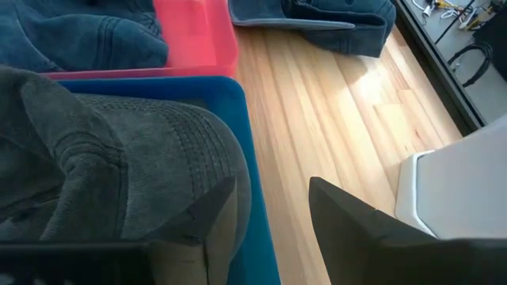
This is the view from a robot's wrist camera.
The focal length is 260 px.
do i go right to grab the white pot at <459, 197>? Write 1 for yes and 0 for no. 1
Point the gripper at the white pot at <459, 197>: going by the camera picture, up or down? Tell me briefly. I'd say down.
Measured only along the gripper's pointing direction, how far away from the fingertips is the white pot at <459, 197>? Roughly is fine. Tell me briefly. Around 0.07 metres forward.
